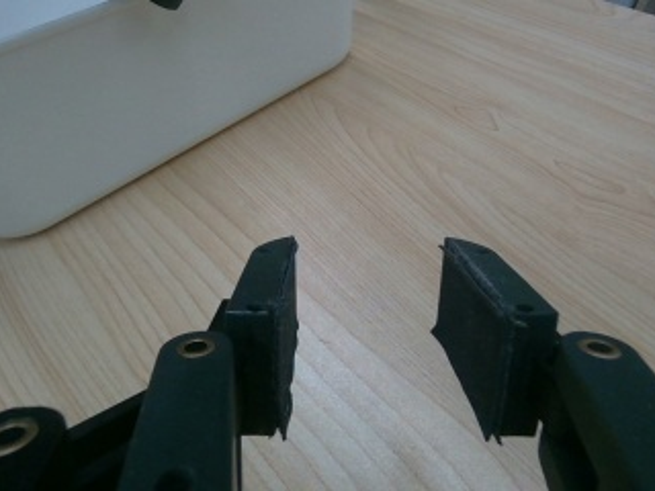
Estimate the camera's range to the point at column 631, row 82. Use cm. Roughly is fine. 28
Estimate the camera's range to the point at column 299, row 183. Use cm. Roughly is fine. 24
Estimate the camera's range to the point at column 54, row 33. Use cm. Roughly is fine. 18
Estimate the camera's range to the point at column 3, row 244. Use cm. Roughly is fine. 23
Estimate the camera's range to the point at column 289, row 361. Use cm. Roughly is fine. 9
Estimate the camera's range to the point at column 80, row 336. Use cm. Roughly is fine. 19
